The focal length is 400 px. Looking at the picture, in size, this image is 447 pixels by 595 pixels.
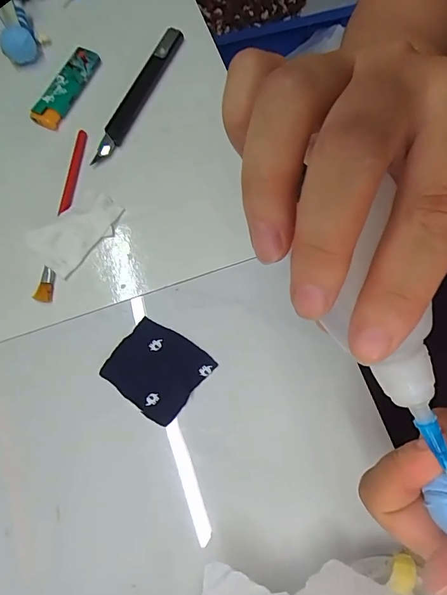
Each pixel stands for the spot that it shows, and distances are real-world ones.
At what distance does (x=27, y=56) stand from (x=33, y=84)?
0.076ft

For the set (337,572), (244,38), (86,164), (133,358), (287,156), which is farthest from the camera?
(244,38)

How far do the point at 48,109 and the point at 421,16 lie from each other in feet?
0.89

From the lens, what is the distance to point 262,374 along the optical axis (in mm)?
272

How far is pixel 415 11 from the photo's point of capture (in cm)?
23.0

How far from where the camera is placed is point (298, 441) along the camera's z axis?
25.9 cm

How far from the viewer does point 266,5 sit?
873mm

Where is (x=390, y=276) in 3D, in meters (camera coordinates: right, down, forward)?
(0.041, -0.005, 0.098)

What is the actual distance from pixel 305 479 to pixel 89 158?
0.28 metres

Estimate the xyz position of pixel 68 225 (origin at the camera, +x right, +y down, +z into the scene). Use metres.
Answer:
(-0.115, -0.053, 0.294)

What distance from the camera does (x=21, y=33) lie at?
0.32 metres

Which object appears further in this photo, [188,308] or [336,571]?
[188,308]

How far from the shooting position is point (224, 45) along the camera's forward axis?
0.72 m

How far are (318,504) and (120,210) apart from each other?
246 millimetres

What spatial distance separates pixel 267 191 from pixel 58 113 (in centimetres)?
29.6

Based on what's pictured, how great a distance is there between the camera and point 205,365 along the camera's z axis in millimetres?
275

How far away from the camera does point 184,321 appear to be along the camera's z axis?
285 millimetres

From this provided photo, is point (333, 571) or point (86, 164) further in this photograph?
point (86, 164)

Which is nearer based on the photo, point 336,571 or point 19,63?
point 336,571

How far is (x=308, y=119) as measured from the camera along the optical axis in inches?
3.70

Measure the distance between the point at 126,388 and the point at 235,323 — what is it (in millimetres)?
88

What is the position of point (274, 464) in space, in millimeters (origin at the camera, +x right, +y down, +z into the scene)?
(33, 107, 255)

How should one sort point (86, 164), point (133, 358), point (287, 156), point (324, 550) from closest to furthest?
point (287, 156)
point (324, 550)
point (133, 358)
point (86, 164)
